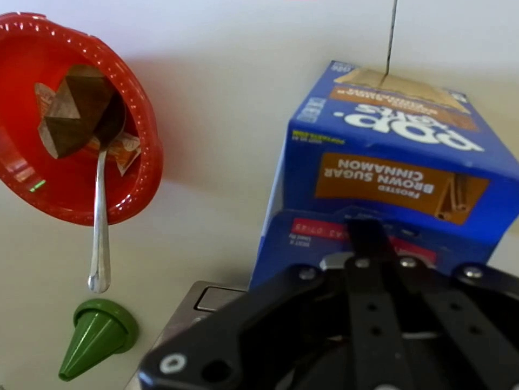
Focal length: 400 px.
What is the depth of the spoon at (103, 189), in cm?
29.6
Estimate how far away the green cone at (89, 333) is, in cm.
42.8
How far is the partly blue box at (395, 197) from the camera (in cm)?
15.0
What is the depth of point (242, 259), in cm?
35.3
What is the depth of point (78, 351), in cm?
38.4
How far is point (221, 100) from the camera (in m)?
0.29
